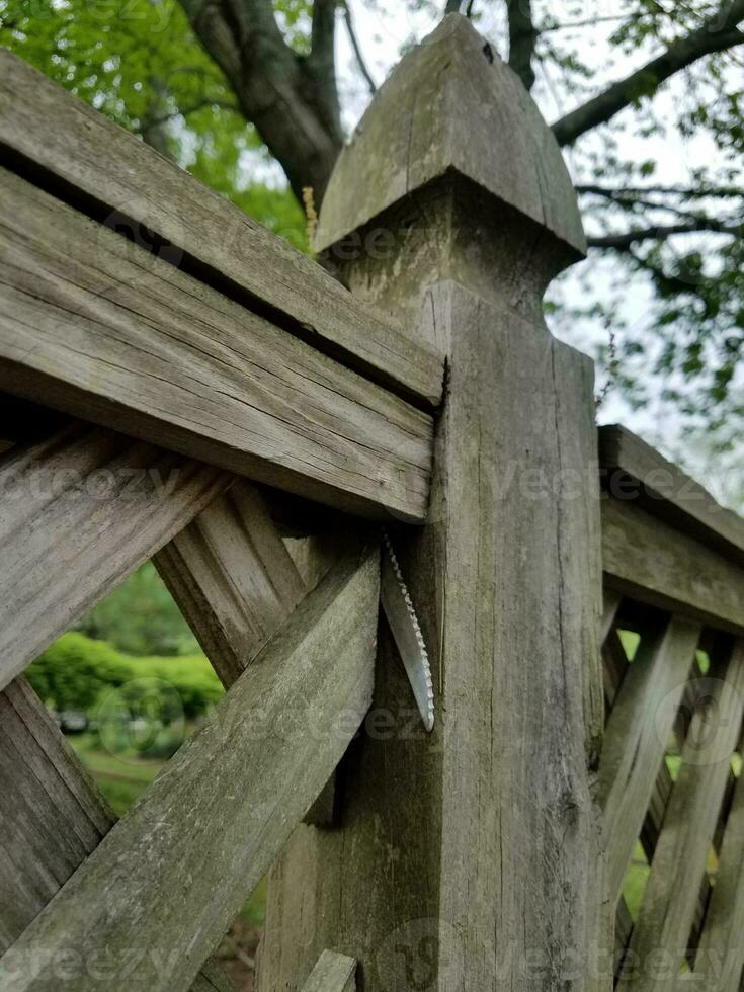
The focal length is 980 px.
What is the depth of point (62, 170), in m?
0.27
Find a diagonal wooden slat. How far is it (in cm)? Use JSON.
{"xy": [244, 588], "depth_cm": 33.7}
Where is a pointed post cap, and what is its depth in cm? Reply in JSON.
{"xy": [450, 138], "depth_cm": 37.7}
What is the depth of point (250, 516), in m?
0.34
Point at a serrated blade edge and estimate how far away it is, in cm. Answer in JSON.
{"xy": [406, 632], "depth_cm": 34.4}
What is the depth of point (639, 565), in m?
0.45
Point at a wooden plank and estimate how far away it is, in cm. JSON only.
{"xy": [641, 739], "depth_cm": 45.0}
